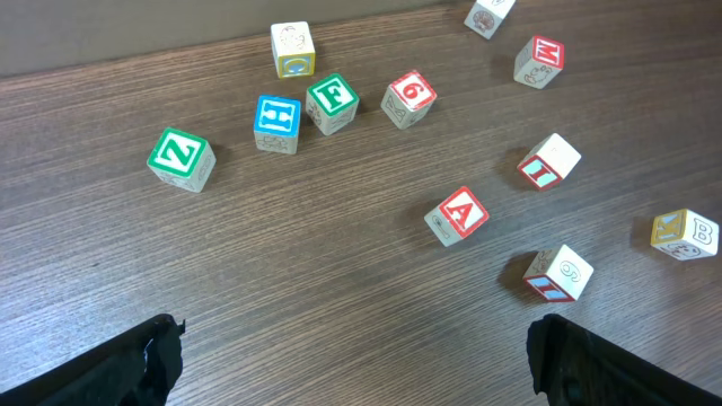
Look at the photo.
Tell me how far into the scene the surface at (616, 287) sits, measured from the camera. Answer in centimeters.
30.0

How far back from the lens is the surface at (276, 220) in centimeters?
27.1

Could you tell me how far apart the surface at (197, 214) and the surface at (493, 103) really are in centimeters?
27.1

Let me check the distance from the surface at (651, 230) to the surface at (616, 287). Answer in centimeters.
6.9

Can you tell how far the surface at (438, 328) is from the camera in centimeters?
26.6

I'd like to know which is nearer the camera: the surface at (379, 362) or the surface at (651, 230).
surface at (379, 362)

